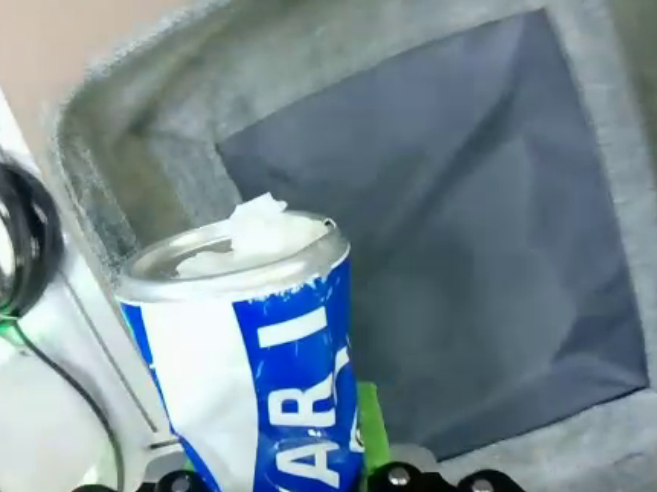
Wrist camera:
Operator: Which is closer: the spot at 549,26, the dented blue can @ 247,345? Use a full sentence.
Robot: In the depth comparison of the spot at 549,26 and the dented blue can @ 247,345, the closer one is the dented blue can @ 247,345.
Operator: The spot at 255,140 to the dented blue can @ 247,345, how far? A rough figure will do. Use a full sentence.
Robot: The Euclidean distance from the spot at 255,140 to the dented blue can @ 247,345 measures 6 inches.
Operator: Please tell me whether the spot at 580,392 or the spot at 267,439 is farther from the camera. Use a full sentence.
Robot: When the spot at 580,392 and the spot at 267,439 are compared by camera distance, the farther is the spot at 580,392.
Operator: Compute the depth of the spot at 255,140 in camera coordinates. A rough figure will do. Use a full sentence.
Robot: In camera coordinates, the spot at 255,140 has a depth of 9 inches.
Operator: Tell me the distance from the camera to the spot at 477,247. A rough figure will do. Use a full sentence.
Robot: The image puts the spot at 477,247 at a depth of 10 inches.
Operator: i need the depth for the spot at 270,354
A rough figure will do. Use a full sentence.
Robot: The spot at 270,354 sits 4 inches from the camera.
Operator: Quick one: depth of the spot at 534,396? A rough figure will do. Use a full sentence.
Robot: From the look of it, the spot at 534,396 is 11 inches from the camera.
